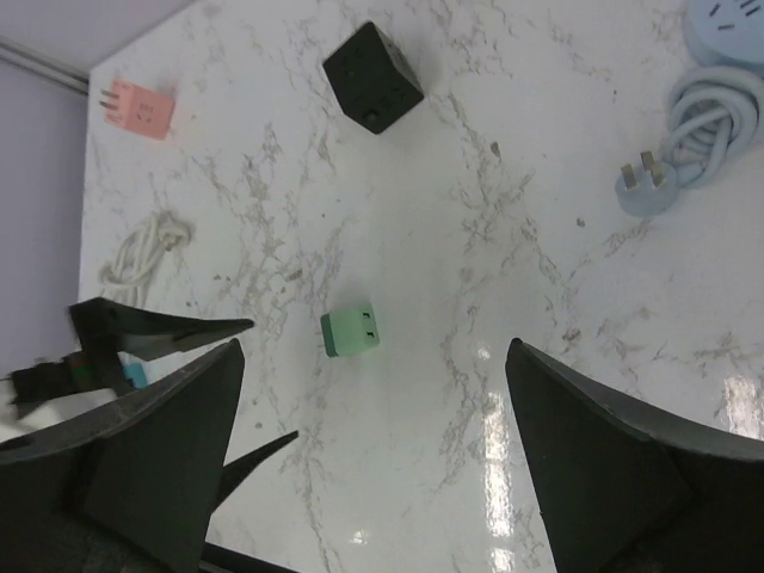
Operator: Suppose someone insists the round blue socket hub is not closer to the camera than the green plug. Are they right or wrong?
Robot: Wrong.
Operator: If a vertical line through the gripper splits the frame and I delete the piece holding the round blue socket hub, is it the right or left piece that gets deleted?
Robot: Right.
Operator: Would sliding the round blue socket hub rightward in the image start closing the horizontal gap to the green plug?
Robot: No.
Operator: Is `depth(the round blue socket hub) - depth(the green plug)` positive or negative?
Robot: Negative.
